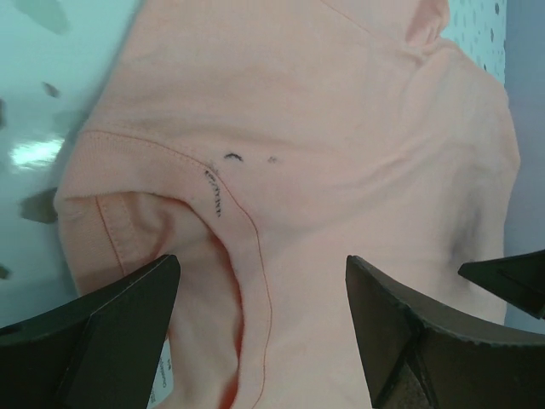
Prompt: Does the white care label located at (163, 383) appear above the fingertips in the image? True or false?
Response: False.

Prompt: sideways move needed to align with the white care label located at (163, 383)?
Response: Left: 4.3 cm.

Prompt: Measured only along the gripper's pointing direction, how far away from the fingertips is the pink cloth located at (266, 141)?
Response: 6.7 cm.

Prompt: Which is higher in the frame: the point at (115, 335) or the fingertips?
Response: The fingertips.

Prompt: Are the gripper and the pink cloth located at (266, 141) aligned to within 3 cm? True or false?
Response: True.

